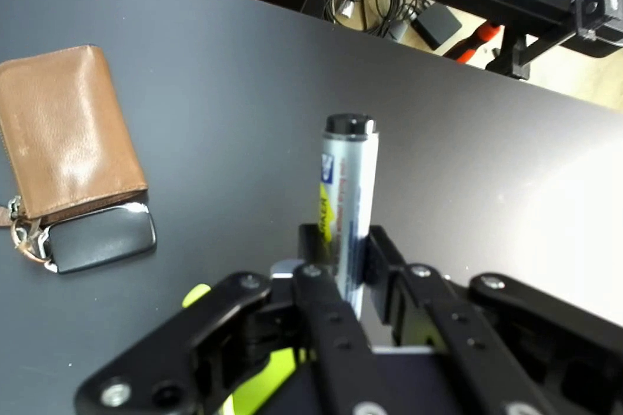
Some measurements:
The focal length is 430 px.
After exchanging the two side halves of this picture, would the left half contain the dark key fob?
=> No
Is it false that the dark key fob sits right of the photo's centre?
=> Yes
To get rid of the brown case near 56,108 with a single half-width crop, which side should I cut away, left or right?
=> Left
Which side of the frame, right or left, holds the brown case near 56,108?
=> Left
